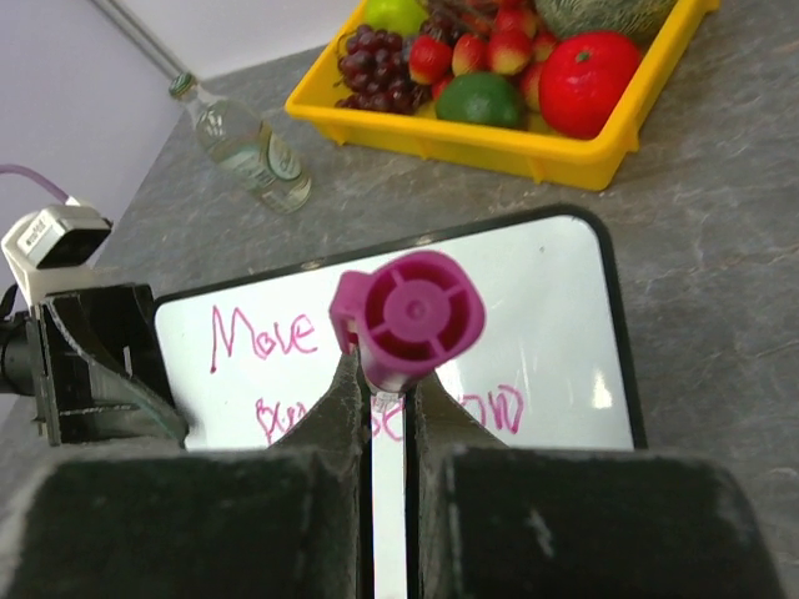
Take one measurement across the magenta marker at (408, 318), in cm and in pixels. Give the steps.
True size ≈ 1.4 cm
Endpoints: (377, 271), (439, 366)
Size in the image = √((439 - 377)² + (366 - 271)²) = 113 px
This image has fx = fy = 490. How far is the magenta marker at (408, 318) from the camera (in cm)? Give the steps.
Distance from the camera = focal length · true size / size in the image = 490 · 1.4 / 113 = 6.1 cm
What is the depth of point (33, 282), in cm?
32.2
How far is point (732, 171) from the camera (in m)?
0.33
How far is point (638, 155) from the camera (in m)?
0.37
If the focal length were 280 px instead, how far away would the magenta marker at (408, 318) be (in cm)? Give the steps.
Distance from the camera = focal length · true size / size in the image = 280 · 1.4 / 113 = 3.5 cm
